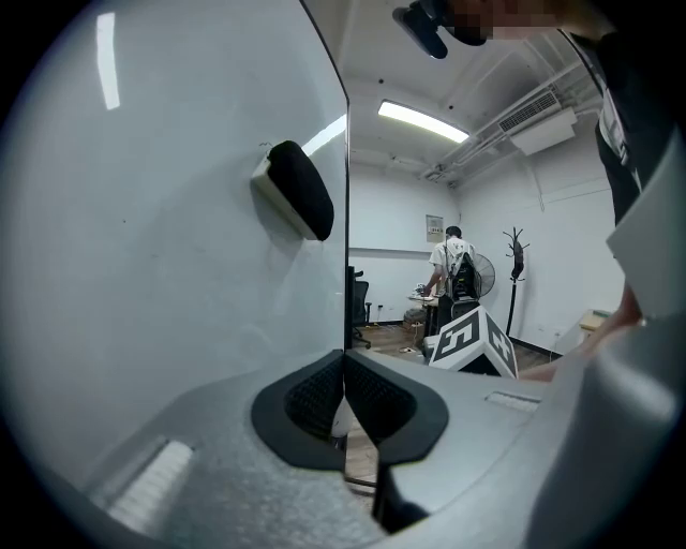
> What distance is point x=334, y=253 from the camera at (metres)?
0.337 metres
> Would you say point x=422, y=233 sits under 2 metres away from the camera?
No
